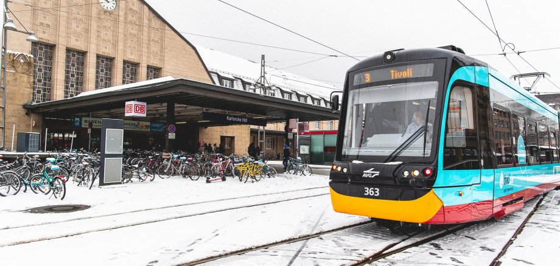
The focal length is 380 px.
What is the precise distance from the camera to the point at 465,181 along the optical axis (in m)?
5.72

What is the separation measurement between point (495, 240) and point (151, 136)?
27.9 m

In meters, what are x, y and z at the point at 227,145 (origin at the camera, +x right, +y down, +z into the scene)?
(-4.95, 1.17, 35.59)

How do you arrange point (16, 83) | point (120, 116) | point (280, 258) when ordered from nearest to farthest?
point (280, 258) < point (16, 83) < point (120, 116)

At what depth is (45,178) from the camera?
405 inches

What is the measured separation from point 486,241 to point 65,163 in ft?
45.8

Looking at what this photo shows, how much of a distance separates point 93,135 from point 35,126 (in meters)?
4.45

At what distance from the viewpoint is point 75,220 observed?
7.49m

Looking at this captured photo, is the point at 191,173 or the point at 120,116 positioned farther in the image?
the point at 120,116

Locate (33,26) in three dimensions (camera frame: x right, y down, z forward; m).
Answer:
(-14.89, -6.46, 22.89)

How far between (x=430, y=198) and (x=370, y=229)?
179 centimetres

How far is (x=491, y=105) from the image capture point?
6.62 metres

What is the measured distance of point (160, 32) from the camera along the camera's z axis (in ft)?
97.7

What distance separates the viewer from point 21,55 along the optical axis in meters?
22.1

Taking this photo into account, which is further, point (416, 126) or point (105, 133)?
point (105, 133)

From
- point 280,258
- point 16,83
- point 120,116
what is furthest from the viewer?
point 120,116

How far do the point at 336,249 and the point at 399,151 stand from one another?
1720 millimetres

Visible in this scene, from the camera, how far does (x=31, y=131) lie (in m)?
22.8

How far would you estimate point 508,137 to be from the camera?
741 centimetres

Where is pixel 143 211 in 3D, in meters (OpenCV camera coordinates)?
(-3.14, 1.81, 8.74)

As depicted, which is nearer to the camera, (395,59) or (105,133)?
(395,59)

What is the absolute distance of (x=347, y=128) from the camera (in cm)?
641

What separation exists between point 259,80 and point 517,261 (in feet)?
123
